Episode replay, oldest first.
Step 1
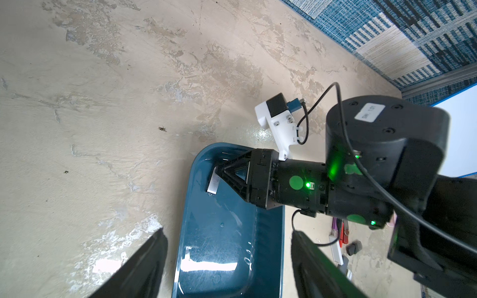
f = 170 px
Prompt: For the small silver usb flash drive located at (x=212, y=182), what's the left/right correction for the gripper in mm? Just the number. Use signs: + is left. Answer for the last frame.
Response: 34

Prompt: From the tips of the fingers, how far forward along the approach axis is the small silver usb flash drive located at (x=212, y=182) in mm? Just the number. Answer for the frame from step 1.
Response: 165

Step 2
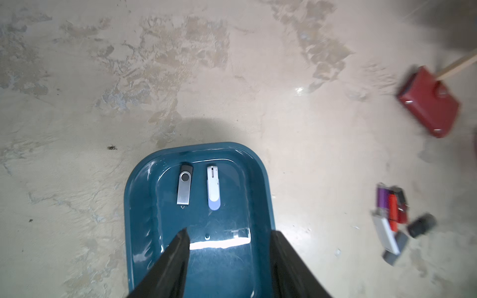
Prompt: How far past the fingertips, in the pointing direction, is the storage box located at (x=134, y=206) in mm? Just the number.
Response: 75

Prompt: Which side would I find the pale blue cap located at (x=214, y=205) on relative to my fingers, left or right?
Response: left

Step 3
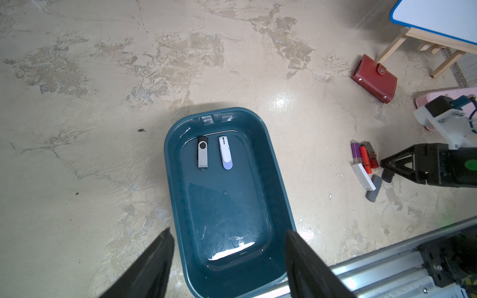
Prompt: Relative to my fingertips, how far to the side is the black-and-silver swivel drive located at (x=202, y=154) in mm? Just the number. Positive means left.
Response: 52

